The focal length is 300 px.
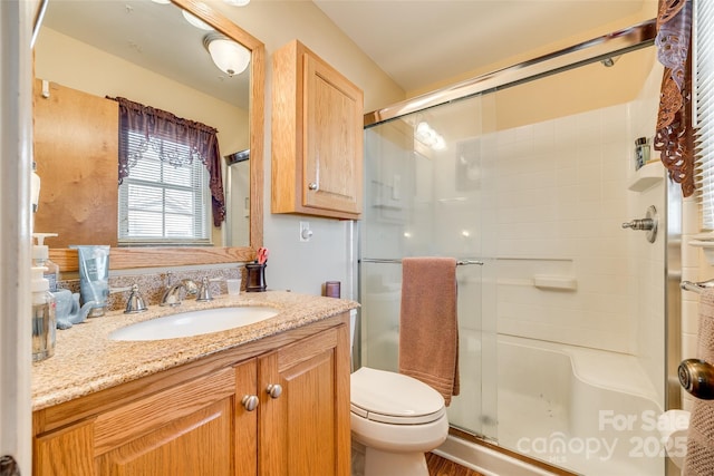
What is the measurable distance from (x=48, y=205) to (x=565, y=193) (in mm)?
2540

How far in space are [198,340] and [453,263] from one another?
1.22 m

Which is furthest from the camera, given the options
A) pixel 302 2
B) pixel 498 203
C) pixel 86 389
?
pixel 498 203

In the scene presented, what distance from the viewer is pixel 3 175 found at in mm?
215

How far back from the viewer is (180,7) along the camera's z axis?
1.05 meters

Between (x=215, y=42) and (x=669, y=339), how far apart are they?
203cm

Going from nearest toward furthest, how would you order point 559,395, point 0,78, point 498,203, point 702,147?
point 0,78, point 702,147, point 559,395, point 498,203

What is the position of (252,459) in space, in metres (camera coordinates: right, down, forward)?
(-0.23, 0.49, 0.67)

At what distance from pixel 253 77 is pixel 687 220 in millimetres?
1708

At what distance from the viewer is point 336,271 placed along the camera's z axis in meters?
1.75

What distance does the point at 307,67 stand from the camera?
4.29 ft

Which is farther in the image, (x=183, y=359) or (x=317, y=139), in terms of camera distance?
(x=317, y=139)

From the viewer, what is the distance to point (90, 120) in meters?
0.86

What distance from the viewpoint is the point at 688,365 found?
1.54 feet

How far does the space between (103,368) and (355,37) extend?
2074 millimetres

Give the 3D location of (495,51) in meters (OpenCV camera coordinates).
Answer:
(0.94, -1.27, 2.04)

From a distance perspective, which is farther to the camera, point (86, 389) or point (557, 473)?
point (557, 473)

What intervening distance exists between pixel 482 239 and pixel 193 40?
1564mm

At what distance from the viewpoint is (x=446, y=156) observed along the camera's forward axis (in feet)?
5.89

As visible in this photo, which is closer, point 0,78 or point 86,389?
point 0,78

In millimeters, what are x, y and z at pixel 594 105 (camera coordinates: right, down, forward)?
(1535, -859, 1939)

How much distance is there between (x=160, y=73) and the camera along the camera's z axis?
102cm

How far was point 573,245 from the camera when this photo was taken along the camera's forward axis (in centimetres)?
198
